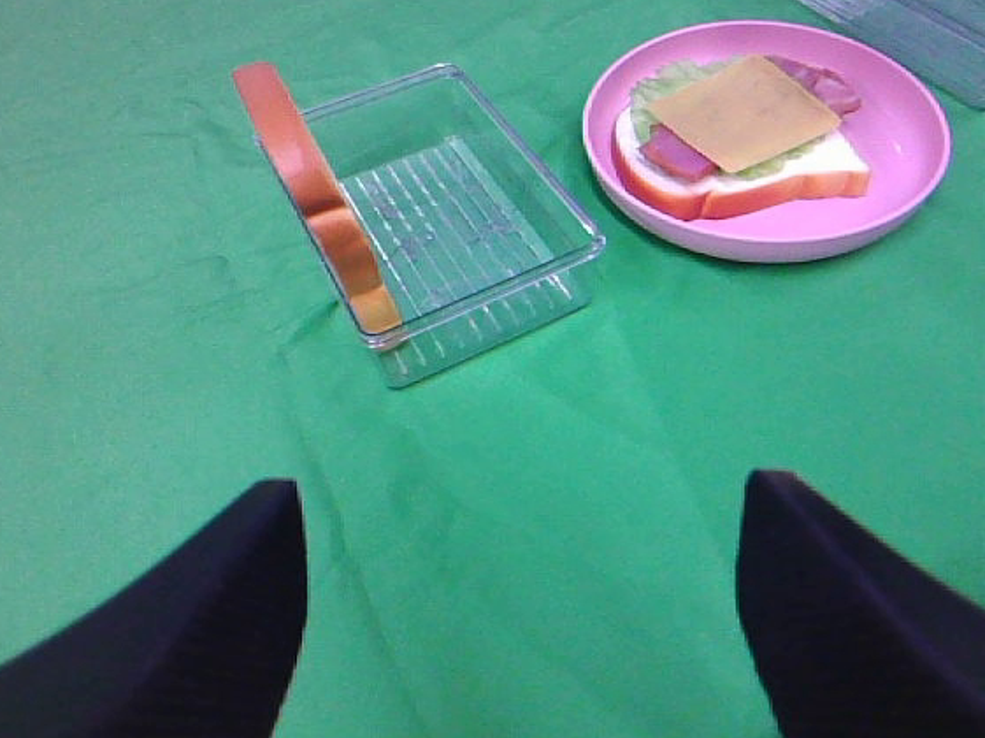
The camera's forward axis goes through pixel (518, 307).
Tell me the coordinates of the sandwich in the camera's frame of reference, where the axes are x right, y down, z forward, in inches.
5.0, -3.9, 19.8
